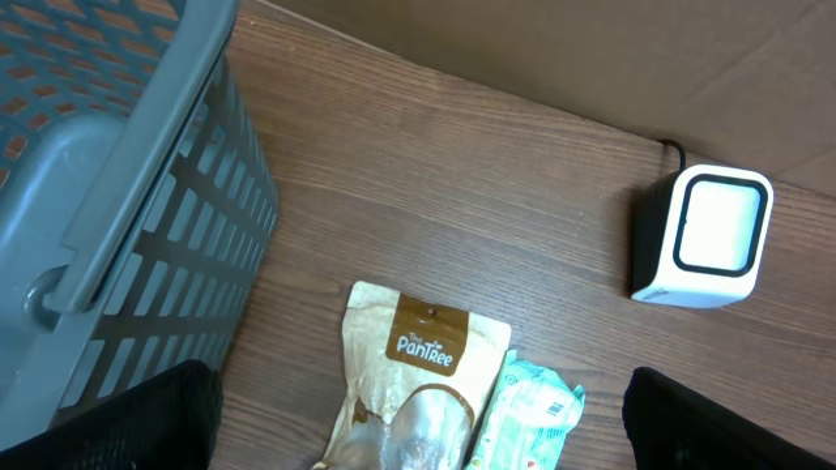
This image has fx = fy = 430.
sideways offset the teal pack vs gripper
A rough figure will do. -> 103 mm right
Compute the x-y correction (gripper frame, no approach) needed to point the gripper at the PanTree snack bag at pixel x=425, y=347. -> 5 mm right, 177 mm down
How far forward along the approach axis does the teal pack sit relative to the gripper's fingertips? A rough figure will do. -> 197 mm
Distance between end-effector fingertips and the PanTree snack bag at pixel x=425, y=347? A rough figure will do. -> 280 mm
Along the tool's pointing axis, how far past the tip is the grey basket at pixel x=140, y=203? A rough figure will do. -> 69 mm
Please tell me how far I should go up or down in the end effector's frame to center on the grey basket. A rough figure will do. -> 17 mm up
